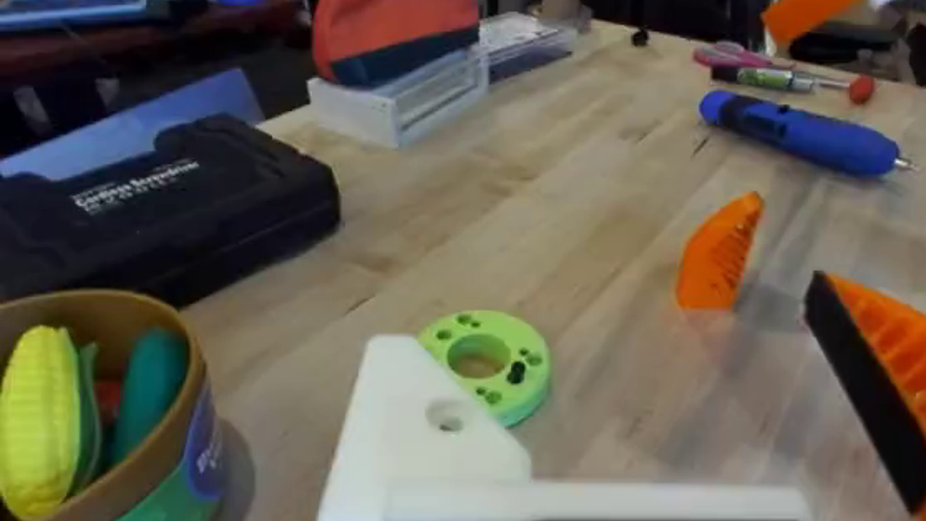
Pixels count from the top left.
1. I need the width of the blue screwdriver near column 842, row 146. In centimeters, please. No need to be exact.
About 4 cm across.
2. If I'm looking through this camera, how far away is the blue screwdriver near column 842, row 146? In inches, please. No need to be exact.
Roughly 23 in.
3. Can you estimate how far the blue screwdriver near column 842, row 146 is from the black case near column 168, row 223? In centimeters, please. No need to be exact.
Estimated: 58 cm.
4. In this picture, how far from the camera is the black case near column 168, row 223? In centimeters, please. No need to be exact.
The depth is 40 cm.
